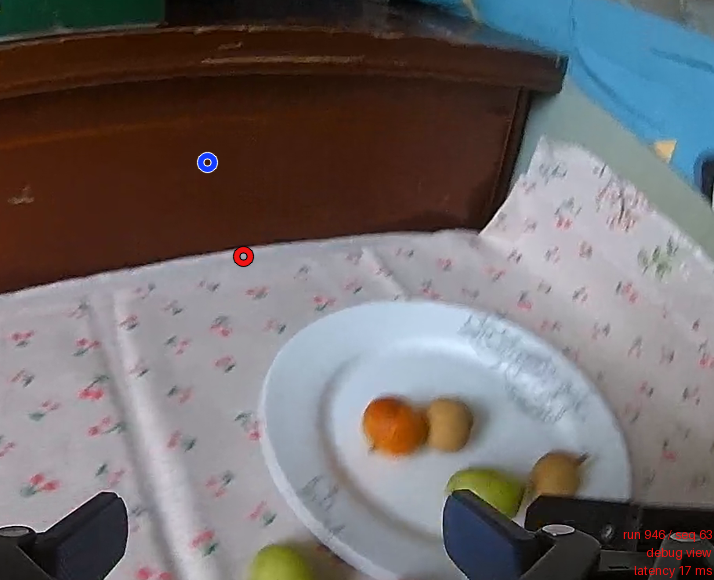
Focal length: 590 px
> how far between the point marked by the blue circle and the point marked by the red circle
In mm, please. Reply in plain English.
As the crow flies, the point marked by the blue circle to the point marked by the red circle is 76 millimeters.
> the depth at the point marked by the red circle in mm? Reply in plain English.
The point marked by the red circle appears at a camera distance of 406 millimeters.
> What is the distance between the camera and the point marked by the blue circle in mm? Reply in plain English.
In camera coordinates, the point marked by the blue circle has a depth of 362 millimeters.
